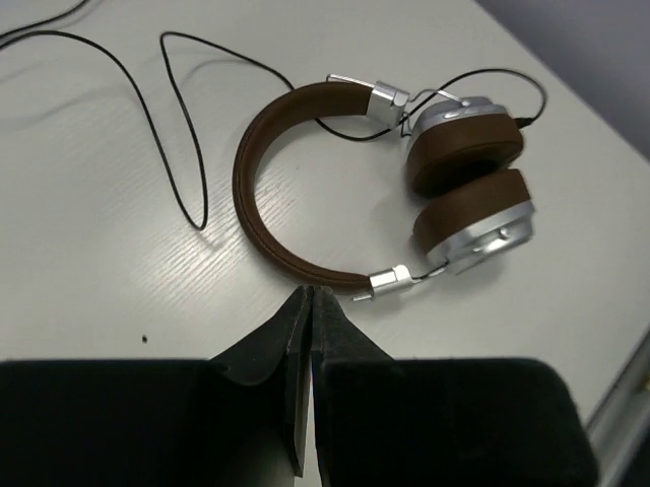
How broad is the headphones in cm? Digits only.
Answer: 18
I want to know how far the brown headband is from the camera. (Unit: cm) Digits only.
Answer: 28
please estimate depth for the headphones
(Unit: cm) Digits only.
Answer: 24
